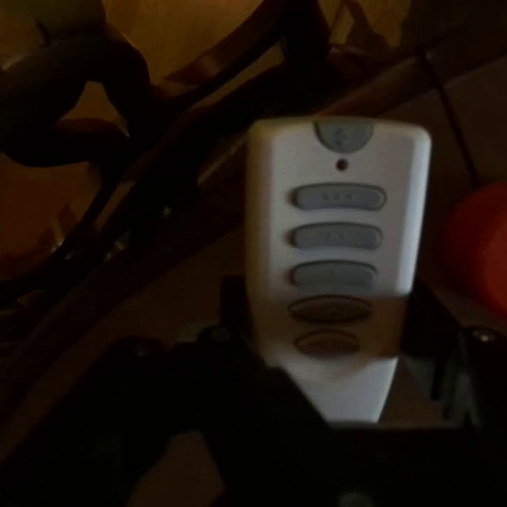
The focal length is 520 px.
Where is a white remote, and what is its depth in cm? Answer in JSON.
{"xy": [336, 167], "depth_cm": 14.3}
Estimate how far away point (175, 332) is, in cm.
25.4
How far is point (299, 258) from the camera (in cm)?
14.9
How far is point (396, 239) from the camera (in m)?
0.148
